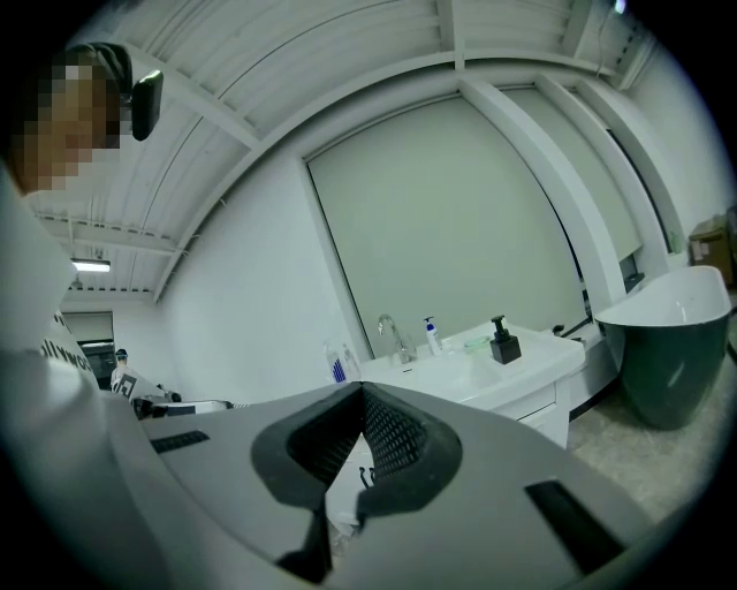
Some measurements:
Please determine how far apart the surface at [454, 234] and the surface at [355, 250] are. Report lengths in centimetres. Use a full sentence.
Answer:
Taking depth into account, the surface at [454, 234] and the surface at [355, 250] are 63.7 cm apart.
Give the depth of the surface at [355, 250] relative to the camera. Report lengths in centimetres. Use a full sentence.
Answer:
Looking through the camera, the surface at [355, 250] is about 113.3 cm away.
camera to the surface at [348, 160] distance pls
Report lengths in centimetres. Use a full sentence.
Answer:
From the viewpoint of this photo, the surface at [348, 160] is 116.8 cm away.
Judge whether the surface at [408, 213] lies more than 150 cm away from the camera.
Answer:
Nope
